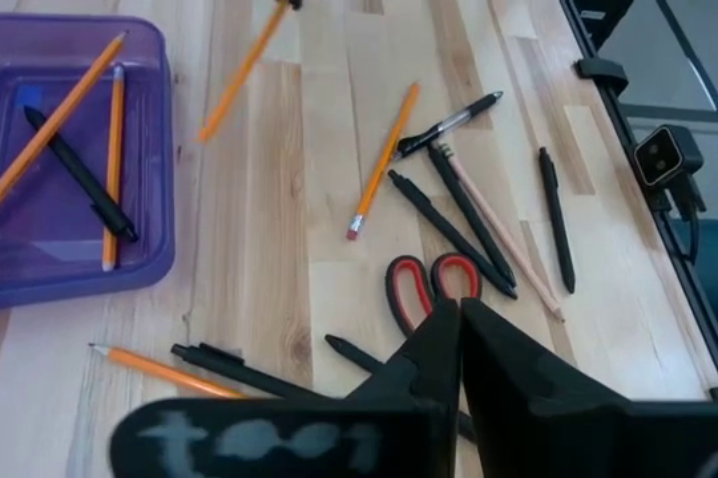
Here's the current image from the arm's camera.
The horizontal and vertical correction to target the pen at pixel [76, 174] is 248 mm left and 0 mm up.
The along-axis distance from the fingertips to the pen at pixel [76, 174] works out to 192 mm.
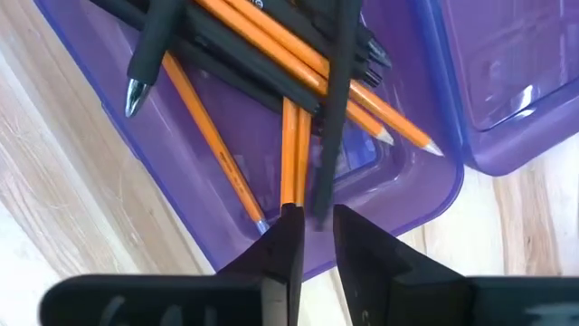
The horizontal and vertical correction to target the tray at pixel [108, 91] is 104 mm left and 38 mm up.
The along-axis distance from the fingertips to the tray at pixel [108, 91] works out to 57 mm.
